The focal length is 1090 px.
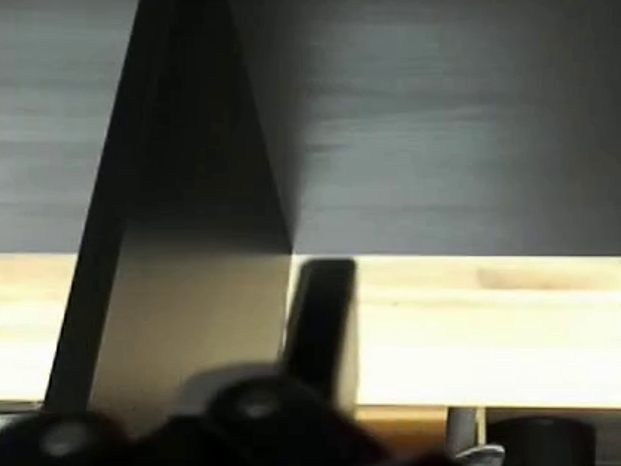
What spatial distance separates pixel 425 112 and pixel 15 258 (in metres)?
0.45

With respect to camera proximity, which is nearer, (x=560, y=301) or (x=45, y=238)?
(x=45, y=238)

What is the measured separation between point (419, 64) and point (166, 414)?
0.29m

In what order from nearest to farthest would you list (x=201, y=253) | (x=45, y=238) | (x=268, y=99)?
(x=201, y=253) < (x=268, y=99) < (x=45, y=238)

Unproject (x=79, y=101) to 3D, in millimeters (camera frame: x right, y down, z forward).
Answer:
(-152, -88, 753)

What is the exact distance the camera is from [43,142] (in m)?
0.80

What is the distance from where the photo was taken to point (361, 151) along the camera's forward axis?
0.78m

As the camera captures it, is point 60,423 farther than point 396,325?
No

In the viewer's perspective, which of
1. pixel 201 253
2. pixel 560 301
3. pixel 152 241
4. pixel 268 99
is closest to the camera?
pixel 152 241

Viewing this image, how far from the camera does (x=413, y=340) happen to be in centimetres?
110.8

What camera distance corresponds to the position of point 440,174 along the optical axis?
0.79 m

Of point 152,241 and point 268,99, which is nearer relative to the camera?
point 152,241

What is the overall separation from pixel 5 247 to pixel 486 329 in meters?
0.45

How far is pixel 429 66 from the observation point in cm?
68.9

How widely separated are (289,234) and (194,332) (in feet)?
1.01

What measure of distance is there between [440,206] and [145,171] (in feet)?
1.26

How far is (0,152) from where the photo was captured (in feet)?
2.67

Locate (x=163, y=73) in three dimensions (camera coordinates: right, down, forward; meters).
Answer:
(-0.067, -0.074, 0.516)

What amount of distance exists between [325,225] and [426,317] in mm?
241

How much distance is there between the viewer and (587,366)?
113.1 centimetres

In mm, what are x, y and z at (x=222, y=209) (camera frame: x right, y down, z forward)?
(-49, -14, 641)

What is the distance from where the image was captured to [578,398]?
1.20 meters

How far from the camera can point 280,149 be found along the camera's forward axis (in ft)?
2.56
